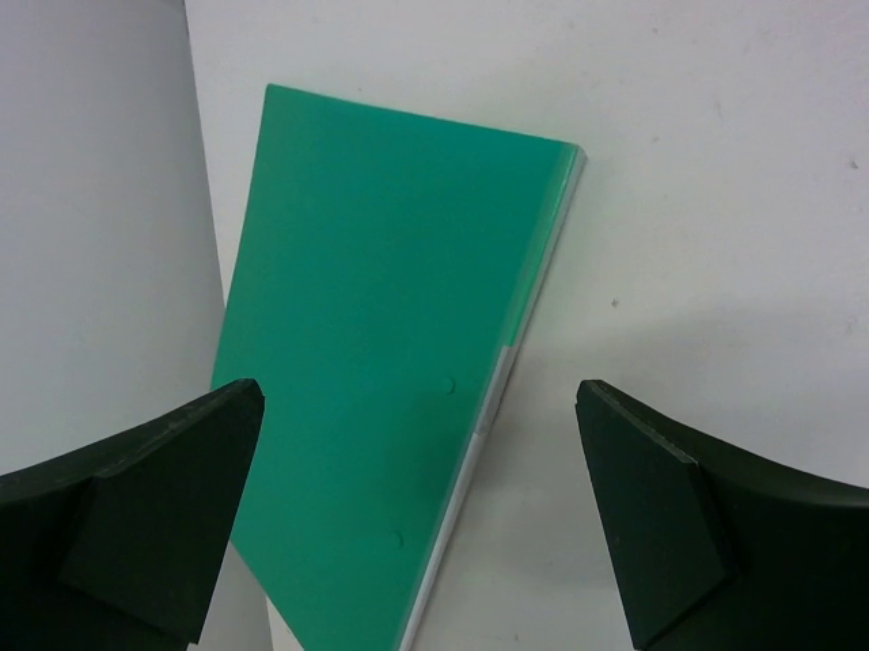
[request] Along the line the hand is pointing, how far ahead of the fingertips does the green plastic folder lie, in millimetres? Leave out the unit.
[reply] 118
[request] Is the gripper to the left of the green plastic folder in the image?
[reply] no
